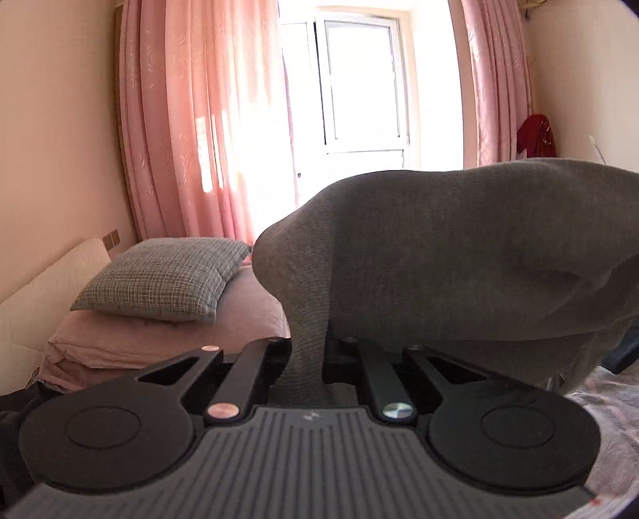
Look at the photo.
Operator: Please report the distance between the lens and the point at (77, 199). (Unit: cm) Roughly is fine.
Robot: approximately 107 centimetres
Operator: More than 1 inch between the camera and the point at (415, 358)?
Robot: yes
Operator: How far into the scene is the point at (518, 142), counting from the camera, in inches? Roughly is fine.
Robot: approximately 64 inches
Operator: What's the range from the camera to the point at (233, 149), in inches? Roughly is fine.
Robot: approximately 60 inches
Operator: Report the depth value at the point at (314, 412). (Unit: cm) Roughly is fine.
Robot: approximately 6 centimetres
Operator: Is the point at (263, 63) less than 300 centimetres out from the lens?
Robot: yes
